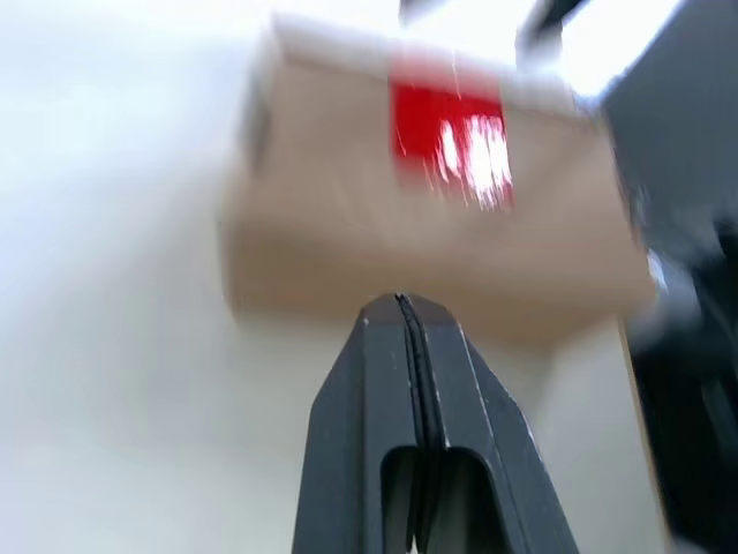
Query: The spot at pixel x=497, y=100 and the spot at pixel x=467, y=397: which of them is farther from the lens?
Result: The spot at pixel x=497, y=100
Query: The spot at pixel x=423, y=501 and the spot at pixel x=377, y=84: which of them is farther from the lens?
Result: The spot at pixel x=377, y=84
Query: The spot at pixel x=468, y=412 is how far from the camera? Answer in inches.
Result: Around 2.4 in
Query: How far away from the viewer does the spot at pixel x=313, y=443 sit? Answer in inches.
Result: Around 2.4 in
Query: Checking: how far is the spot at pixel x=384, y=390 from my camera right now? Answer in inches.
Result: Around 2.4 in
